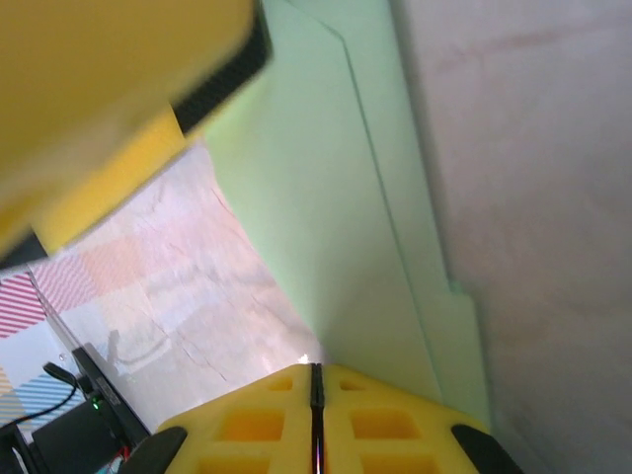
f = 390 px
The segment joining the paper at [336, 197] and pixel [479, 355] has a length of 3.6 centimetres.
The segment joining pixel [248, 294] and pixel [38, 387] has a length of 68.3 centimetres.
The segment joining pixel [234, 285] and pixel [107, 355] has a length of 26.7 centimetres.
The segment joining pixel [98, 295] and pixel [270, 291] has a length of 20.4 centimetres.
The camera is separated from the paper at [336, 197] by 7.1 centimetres.
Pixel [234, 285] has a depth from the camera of 11.2 centimetres.
